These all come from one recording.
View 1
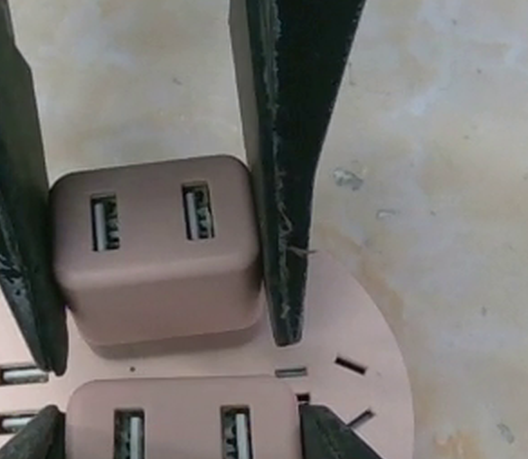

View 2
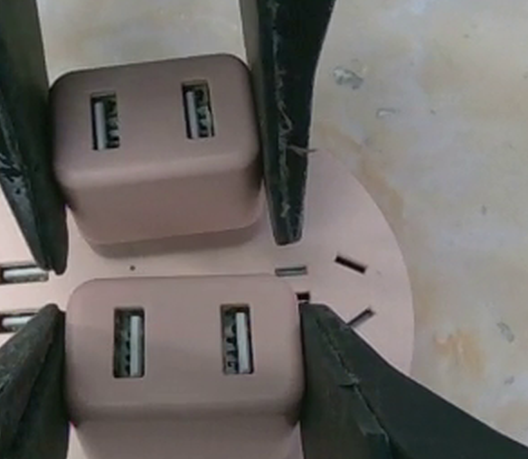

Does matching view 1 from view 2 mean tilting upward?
Yes.
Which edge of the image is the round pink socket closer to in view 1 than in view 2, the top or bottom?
Bottom.
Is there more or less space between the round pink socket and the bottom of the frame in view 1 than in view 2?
Less.
